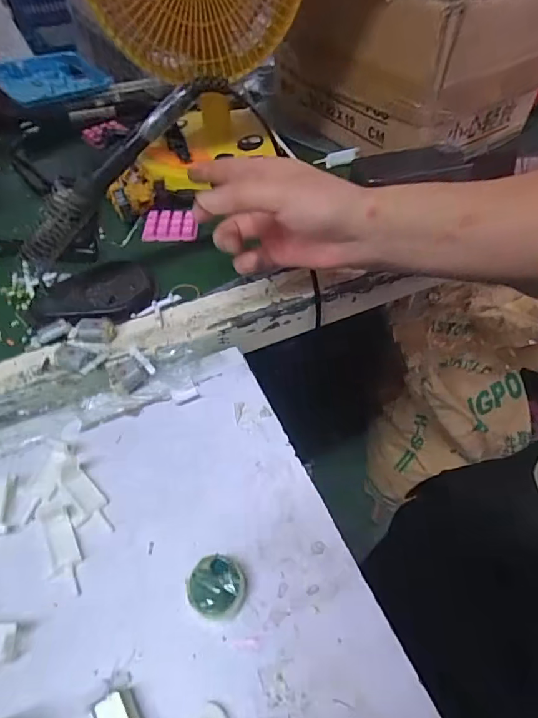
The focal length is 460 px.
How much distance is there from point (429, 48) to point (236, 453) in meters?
0.440

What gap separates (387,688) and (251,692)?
7.4 cm

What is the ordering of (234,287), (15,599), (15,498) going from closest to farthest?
(15,599)
(15,498)
(234,287)

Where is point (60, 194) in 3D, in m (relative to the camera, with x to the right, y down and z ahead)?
(-0.159, -0.126, 0.351)

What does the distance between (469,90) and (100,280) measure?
1.472ft

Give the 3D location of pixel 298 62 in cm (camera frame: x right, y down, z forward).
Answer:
(3.9, -38.7, 59.8)

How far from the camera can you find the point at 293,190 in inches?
11.98

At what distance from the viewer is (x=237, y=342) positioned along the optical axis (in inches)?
16.69

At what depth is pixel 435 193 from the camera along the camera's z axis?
13.16 inches

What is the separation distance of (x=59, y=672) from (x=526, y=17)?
0.695 m

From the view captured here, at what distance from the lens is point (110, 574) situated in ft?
0.950

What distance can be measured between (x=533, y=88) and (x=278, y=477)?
1.978 feet

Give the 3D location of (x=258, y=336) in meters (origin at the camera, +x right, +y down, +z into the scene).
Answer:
(-0.010, -0.022, 0.433)

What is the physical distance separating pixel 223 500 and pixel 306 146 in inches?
19.22

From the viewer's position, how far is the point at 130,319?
411mm

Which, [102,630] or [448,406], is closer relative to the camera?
[102,630]

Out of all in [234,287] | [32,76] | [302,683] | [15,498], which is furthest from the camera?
[32,76]

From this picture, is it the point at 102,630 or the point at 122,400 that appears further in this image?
the point at 122,400

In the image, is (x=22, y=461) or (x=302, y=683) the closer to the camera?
(x=302, y=683)

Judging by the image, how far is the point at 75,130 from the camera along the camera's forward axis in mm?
664

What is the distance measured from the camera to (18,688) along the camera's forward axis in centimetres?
25.2

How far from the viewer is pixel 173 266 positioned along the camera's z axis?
47.2 centimetres

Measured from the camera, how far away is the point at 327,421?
1.096m
